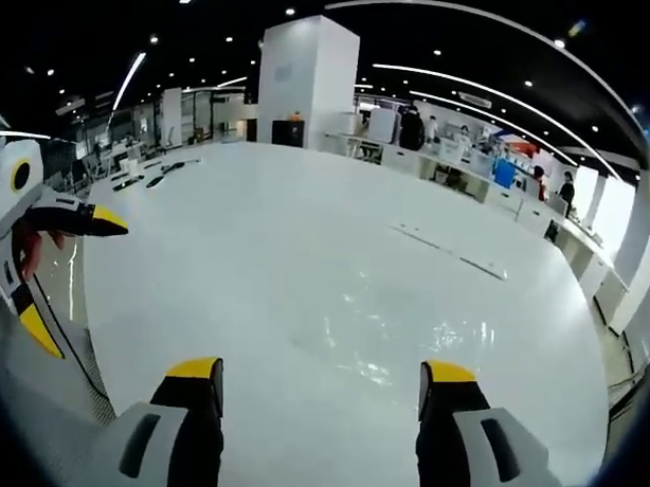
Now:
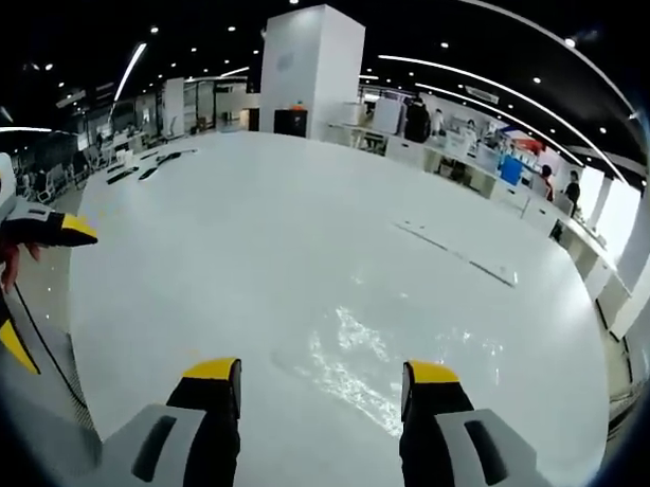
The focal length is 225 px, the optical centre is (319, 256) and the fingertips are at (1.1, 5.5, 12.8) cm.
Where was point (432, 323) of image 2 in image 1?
[430, 315]
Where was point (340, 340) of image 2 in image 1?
[347, 331]
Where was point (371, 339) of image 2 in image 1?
[374, 329]
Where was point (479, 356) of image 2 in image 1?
[471, 343]
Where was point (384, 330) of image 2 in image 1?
[386, 322]
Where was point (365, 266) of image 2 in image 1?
[366, 265]
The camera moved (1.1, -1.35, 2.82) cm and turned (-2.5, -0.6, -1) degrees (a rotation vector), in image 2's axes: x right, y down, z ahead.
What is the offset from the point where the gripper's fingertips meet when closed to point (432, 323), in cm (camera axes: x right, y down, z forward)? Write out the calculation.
Match in image 1: (430, 315)
Lens distortion: too large to triangulate
Depth by eye ≈ 25.2 cm
Right of the camera ≈ 14.5 cm
Down from the camera ≈ 8.6 cm
From the fingertips = (right, down, depth) - fingertips = (14.5, 8.6, 25.2) - (1.1, 5.5, 12.8) = (13.4, 3.1, 12.4) cm
Would closing now pinch that exact spot? no
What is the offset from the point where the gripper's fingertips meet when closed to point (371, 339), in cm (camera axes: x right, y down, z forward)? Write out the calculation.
Match in image 1: (374, 329)
Lens distortion: small
Corrected for the turn = (374, 329) rotated by (2.5, 0.6, 1) degrees = (375, 319)
Disparity in y = 319 - 339 = -20 px
Pixels from centre = 319 - 256 = 63 px
Depth = (focal length × move down - pixels from centre × move ahead) / disparity = (225 × (-1.35) - 63 × 2.82) / (-20) = (-303.75 - 177.66) / (-20) = -481.41 / (-20) = 24.1 cm
Right of the camera ≈ 6.0 cm
Down from the camera ≈ 9.6 cm
From the fingertips = (right, down, depth) - fingertips = (6.0, 9.6, 24.1) - (1.1, 5.5, 12.8) = (4.9, 4.1, 11.3) cm
Would closing now pinch that exact spot? no
